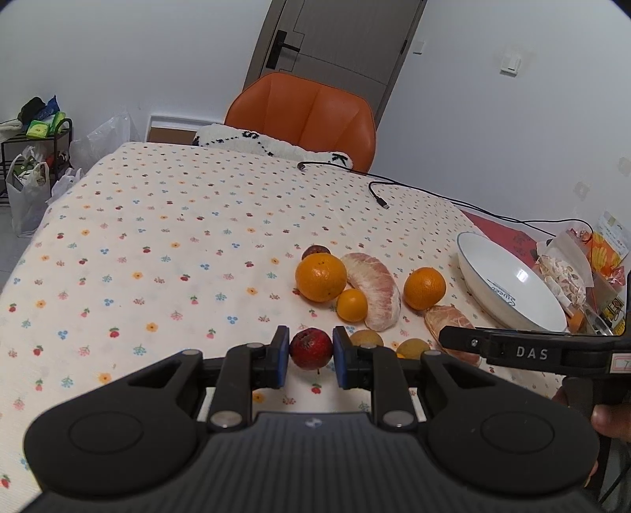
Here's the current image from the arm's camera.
The spot at pixel (x=512, y=129): how much farther than the spot at pixel (x=87, y=199)? 648 millimetres
The spot at pixel (x=90, y=92): how much farther than the spot at pixel (x=170, y=289)? 861 millimetres
The spot at pixel (x=440, y=36): how much farther than the spot at pixel (x=165, y=298)? 980 millimetres
Tell me how far it is between the spot at pixel (x=90, y=92) and the spot at pixel (x=165, y=298). 1716 millimetres
